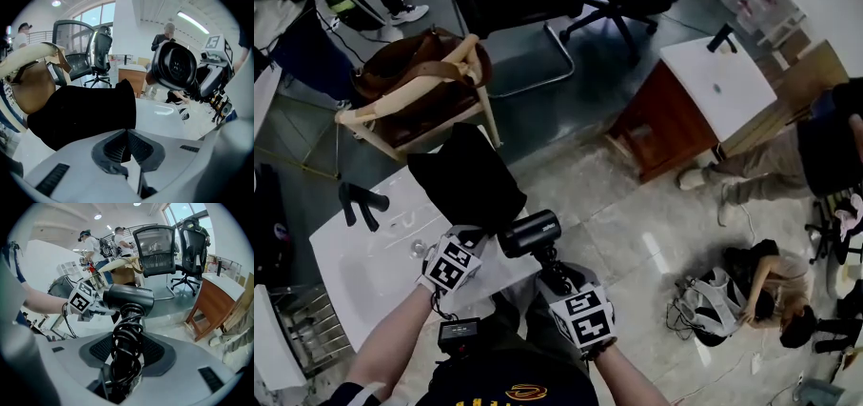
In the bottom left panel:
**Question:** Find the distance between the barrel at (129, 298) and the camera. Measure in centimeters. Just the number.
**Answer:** 12.0

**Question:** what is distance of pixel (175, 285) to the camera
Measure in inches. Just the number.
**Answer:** 36.4

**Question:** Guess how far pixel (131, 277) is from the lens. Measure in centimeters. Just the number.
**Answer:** 59.8

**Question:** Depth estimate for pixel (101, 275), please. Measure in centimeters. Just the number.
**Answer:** 53.1

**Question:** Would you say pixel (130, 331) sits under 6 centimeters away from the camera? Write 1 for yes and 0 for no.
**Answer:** 0

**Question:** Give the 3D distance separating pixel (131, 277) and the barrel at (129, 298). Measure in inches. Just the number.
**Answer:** 21.5

